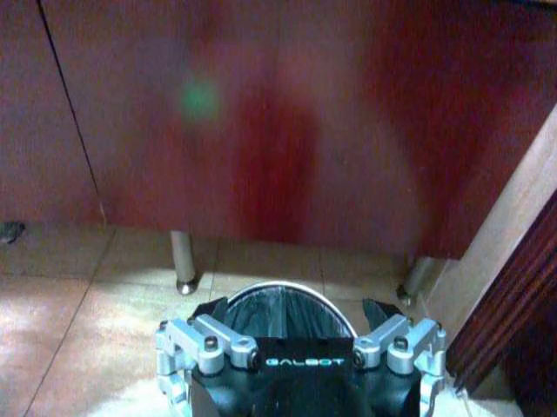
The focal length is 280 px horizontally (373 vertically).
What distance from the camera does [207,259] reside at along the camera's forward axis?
79.8 cm

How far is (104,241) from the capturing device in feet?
2.620

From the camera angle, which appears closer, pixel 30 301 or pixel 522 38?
pixel 522 38

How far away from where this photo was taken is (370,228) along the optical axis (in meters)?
0.582

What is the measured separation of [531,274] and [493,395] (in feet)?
0.891

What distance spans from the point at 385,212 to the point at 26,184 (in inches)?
26.87

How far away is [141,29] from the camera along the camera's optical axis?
1.298 ft

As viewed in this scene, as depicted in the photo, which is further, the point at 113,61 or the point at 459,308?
the point at 459,308

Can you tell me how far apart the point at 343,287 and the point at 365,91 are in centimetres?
46.9

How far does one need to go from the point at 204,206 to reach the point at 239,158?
0.111 meters

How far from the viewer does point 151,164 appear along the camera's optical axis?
50.5cm

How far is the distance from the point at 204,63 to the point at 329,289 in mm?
556

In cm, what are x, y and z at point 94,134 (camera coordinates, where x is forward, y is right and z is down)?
(47.4, -31.4, -10.1)

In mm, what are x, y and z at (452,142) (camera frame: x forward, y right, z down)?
(487, 297, -94)

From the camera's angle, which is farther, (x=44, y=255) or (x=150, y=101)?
(x=44, y=255)

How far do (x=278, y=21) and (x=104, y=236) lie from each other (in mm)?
699

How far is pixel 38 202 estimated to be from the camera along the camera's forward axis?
0.541m

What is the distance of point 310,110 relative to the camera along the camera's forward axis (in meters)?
0.458

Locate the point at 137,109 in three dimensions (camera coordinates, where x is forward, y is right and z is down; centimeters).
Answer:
(45.4, -23.2, -12.7)

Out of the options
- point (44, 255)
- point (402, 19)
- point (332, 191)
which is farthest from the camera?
point (44, 255)

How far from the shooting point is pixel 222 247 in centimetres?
82.7

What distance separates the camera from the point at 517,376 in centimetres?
58.2

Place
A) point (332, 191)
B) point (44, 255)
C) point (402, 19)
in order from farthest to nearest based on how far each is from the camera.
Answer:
point (44, 255), point (332, 191), point (402, 19)
